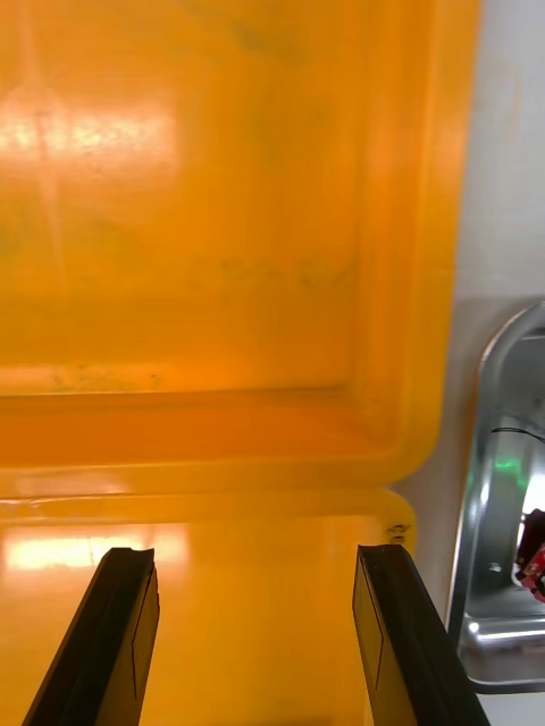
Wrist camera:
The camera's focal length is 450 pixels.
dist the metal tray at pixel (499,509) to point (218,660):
21.4 cm
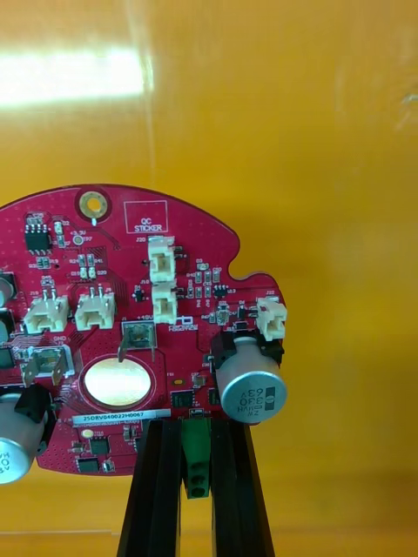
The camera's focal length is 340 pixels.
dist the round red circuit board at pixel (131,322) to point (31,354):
2.9 cm
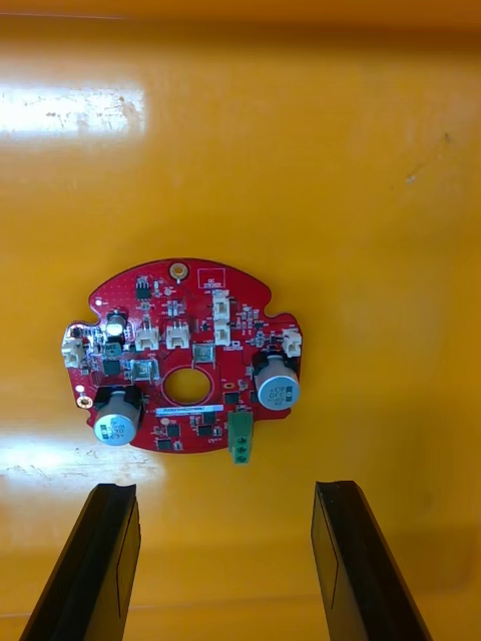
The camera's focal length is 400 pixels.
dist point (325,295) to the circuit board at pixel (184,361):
6.2 cm
